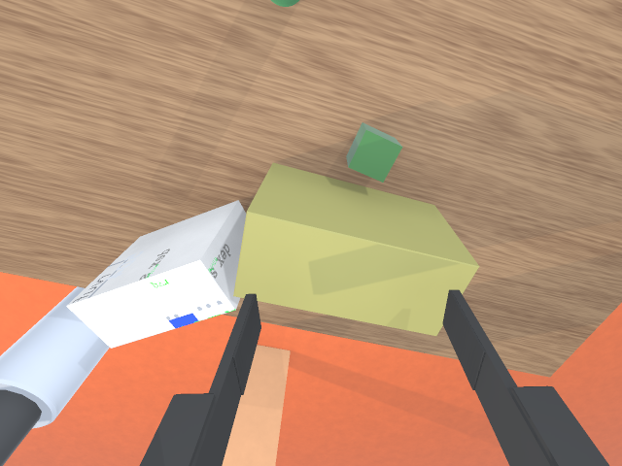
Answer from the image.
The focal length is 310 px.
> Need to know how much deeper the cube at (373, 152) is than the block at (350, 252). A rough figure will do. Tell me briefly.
3 cm.
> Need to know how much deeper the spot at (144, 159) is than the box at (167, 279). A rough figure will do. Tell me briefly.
6 cm.
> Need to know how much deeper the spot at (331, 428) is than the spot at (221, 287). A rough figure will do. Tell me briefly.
181 cm.
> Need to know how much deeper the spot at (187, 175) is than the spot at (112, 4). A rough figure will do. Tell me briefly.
5 cm.
